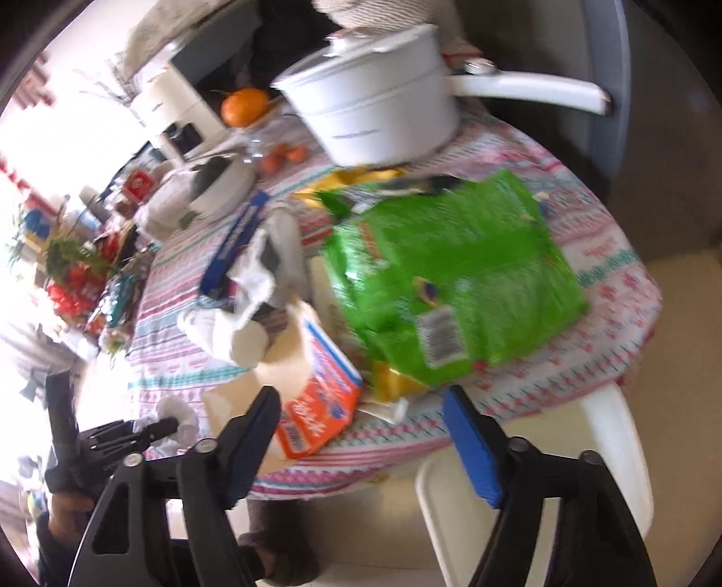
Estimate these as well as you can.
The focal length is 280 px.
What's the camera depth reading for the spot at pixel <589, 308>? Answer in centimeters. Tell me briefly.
Around 16.9 centimetres.
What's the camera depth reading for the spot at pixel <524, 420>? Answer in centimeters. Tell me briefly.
Around 21.0 centimetres.
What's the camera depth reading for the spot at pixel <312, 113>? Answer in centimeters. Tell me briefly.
Around 27.6 centimetres.
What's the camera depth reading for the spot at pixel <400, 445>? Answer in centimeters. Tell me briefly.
Around 19.8 centimetres.
